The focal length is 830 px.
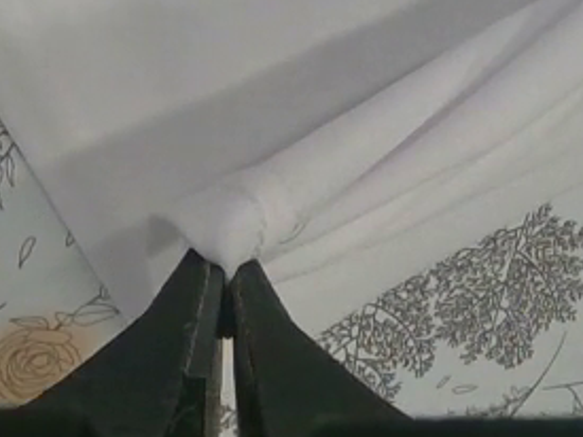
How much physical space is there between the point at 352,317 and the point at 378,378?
0.03m

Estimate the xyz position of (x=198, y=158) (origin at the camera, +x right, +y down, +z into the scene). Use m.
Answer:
(-0.025, -0.016, 0.217)

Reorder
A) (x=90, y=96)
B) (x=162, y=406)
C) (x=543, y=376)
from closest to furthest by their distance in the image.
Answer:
(x=162, y=406), (x=90, y=96), (x=543, y=376)

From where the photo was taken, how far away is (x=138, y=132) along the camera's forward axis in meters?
0.21

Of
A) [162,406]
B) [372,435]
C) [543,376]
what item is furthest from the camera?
[543,376]

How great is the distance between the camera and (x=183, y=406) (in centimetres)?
8.1

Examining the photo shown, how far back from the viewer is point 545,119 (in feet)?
0.74

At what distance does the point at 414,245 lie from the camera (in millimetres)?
237

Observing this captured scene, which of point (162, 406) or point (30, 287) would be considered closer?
point (162, 406)

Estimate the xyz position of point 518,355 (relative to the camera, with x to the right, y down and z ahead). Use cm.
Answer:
(7.6, 4.6, 29.0)

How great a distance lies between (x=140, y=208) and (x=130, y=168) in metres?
0.01

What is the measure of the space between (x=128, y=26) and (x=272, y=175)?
0.06 m

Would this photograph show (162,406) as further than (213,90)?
No

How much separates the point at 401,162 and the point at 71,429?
0.553 feet

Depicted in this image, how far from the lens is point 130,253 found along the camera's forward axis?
0.720ft

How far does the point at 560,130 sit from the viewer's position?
0.769ft

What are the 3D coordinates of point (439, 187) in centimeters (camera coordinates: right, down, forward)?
(3.7, -0.8, 21.5)

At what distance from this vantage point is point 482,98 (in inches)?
7.90

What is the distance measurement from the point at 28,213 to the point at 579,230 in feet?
0.58

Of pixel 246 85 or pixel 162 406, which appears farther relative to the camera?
pixel 246 85

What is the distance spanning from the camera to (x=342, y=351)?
0.26 metres

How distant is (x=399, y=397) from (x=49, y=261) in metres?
0.12

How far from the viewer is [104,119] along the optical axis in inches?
8.02
